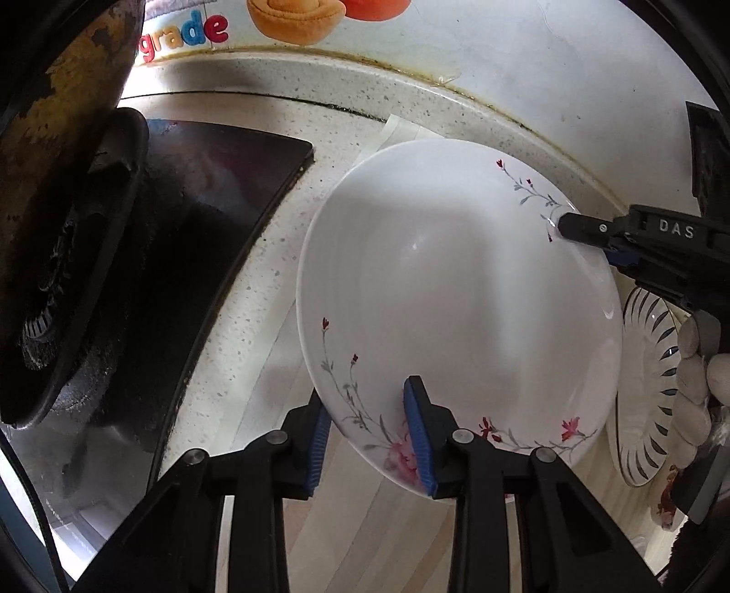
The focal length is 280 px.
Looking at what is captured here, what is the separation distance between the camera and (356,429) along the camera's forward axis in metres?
0.099

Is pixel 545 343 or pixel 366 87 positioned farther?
pixel 366 87

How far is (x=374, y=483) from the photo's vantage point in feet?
0.409

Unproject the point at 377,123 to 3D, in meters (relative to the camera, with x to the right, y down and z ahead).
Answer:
(0.008, -0.148, 0.187)

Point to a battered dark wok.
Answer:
[58, 150]

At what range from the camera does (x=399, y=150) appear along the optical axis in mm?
136

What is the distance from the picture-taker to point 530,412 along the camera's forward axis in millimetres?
135

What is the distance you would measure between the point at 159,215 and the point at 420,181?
170mm

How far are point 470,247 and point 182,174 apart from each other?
206 mm

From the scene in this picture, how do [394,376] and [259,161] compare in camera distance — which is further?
[259,161]

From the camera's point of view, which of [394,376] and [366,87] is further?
[366,87]

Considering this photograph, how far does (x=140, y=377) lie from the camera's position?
11.8cm

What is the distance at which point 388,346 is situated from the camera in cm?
13.4

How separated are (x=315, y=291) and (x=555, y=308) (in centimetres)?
14.6

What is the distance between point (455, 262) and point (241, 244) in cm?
12.4

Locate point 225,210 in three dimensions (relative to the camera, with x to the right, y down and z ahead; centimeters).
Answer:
(-8.9, -6.2, 15.1)

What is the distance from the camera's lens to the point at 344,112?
0.188 metres

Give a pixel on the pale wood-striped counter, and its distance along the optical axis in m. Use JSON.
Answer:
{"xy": [365, 538], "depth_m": 0.115}

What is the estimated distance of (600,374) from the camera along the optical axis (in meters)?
0.131
